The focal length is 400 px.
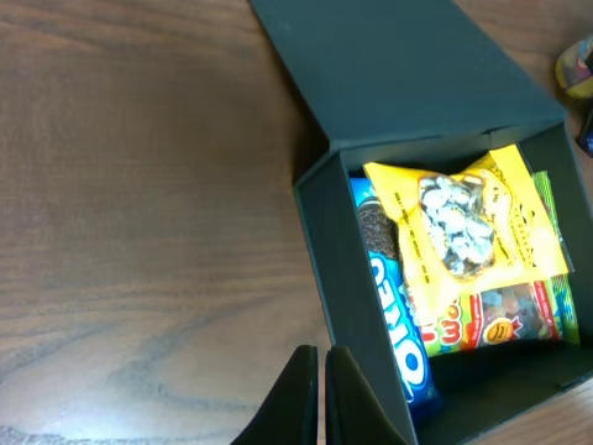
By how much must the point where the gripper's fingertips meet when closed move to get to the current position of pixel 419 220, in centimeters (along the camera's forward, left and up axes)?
(16.6, -7.7, 3.5)

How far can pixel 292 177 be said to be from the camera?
303mm

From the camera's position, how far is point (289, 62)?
27.1 centimetres

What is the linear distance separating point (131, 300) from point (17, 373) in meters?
0.069

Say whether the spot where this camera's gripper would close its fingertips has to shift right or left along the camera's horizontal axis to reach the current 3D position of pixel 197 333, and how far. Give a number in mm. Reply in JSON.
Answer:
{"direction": "left", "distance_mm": 69}

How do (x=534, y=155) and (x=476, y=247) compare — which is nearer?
(x=476, y=247)

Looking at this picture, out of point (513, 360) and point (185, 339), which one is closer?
point (185, 339)

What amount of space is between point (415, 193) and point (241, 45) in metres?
0.174

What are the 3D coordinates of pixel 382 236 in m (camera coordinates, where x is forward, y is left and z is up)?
(0.265, -0.057, -0.009)

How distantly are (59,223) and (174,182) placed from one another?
0.072m

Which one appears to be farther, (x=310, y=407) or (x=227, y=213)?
(x=227, y=213)

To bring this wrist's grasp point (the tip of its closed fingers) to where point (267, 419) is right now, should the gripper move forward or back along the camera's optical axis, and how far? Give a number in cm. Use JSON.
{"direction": "back", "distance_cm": 3.4}

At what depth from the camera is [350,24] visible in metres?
0.314

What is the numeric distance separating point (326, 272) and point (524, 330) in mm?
169

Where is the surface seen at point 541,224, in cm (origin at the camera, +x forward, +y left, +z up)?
(31.0, -19.7, -0.2)

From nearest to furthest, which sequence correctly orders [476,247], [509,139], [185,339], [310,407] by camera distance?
[310,407], [185,339], [476,247], [509,139]

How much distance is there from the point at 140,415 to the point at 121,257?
0.097m

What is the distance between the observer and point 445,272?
25.8 cm

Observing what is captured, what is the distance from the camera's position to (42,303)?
0.796 ft

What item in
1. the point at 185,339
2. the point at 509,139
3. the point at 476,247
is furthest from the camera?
the point at 509,139

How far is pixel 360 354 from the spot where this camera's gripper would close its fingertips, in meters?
0.170

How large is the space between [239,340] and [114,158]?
0.476 feet

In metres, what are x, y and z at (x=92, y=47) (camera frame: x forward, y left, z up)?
(0.276, 0.137, 0.118)

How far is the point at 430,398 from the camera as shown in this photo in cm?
26.3

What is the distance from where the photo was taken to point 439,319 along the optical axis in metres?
0.294

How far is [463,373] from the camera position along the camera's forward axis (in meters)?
0.301

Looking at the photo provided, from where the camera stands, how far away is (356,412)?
0.203 ft
